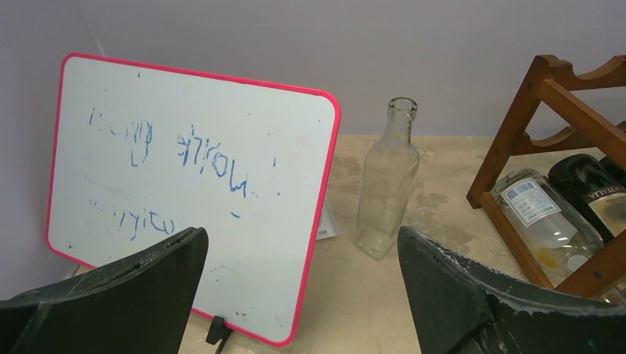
In a list sorted by decreasing x-coordinate, would an object exactly at the image centre come before or after the wine rack near <551, 81>?
Answer:
after
If you pull the wine rack near <551, 81> toward the centre of the photo, on which side of it are you, right or left?
Answer:
left
